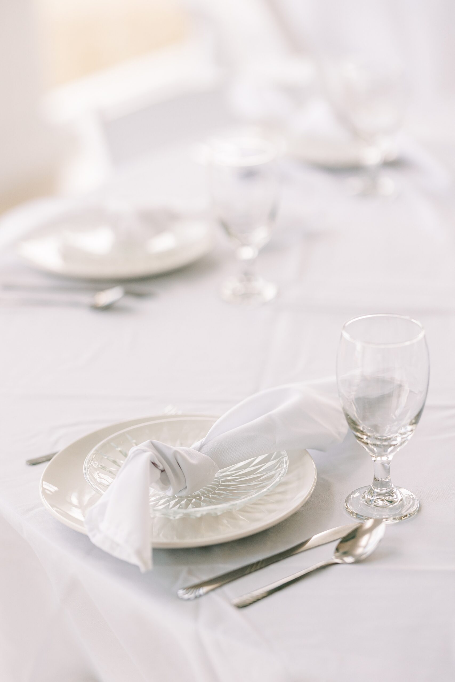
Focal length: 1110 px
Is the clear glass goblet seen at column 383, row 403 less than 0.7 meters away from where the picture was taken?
nope

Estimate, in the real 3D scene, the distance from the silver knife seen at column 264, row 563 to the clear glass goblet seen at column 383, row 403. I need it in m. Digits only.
0.162

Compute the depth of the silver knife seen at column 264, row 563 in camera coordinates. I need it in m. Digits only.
0.859

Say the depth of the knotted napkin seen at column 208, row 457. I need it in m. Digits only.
0.927

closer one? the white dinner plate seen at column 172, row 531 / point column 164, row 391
white dinner plate seen at column 172, row 531

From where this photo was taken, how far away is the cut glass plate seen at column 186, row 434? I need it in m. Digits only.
1.011

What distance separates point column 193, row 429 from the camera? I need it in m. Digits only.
1.019

